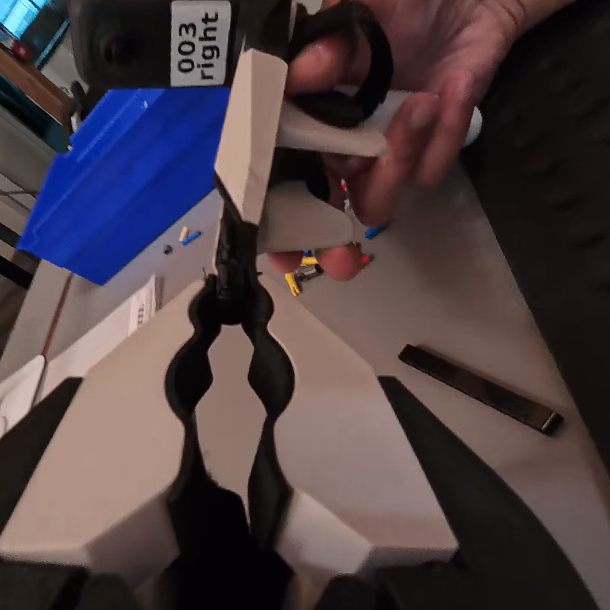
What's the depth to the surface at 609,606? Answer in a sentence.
The depth of the surface at 609,606 is 5.8 inches.
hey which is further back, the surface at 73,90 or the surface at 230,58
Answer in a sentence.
As for the surface at 73,90 and the surface at 230,58, the farther away is the surface at 73,90.
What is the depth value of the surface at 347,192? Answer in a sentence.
The scene depth at the surface at 347,192 is 9.3 inches.
